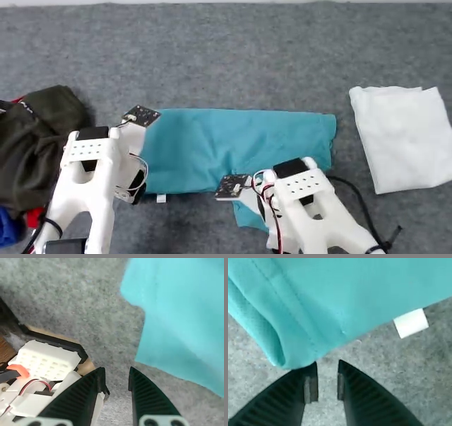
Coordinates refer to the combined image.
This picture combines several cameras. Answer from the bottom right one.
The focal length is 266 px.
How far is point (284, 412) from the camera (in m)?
0.093
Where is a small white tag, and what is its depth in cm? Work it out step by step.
Location: (411, 324)
Edge pixels: (396, 329), (426, 316)
Apparent size = √((426 - 396)² + (329 - 316)²) = 33 px
Actual size ≈ 1.5 cm
Depth = focal length × actual size / apparent size = 266 × 1.5 / 33 = 12.1 cm
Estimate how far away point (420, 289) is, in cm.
11.4
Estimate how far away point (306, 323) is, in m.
0.112
